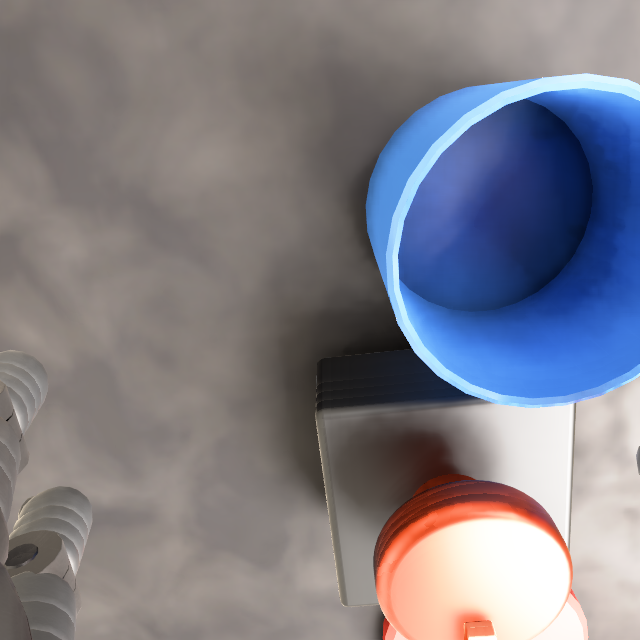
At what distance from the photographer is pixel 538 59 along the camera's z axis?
0.18m

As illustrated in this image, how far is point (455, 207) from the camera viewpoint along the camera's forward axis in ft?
0.65

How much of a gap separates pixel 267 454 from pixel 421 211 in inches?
4.53

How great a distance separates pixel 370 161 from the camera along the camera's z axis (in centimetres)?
19.6

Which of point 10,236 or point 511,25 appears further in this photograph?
point 10,236

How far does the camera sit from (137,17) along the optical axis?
0.595ft

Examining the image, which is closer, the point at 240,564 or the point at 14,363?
the point at 14,363

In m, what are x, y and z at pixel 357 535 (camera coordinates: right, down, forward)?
(0.012, 0.072, 0.192)

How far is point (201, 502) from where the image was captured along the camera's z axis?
246mm

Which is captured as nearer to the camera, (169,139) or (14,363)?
(14,363)

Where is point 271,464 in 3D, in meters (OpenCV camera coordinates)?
(-0.020, 0.060, 0.239)

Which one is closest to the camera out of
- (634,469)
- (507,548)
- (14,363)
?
(14,363)

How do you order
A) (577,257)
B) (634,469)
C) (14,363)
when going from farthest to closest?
(634,469) → (577,257) → (14,363)

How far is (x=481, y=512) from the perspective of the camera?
14.8 centimetres

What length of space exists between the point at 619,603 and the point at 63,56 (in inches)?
12.45

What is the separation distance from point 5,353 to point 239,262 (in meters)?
0.10

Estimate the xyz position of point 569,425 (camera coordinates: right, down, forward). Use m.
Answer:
(0.076, 0.032, 0.177)

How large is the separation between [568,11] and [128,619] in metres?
0.30

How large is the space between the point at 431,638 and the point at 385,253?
0.11 meters

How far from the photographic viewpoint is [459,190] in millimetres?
196

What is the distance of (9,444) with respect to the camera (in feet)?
0.32

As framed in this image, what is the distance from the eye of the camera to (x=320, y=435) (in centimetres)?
18.0

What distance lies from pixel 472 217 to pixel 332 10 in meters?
0.08
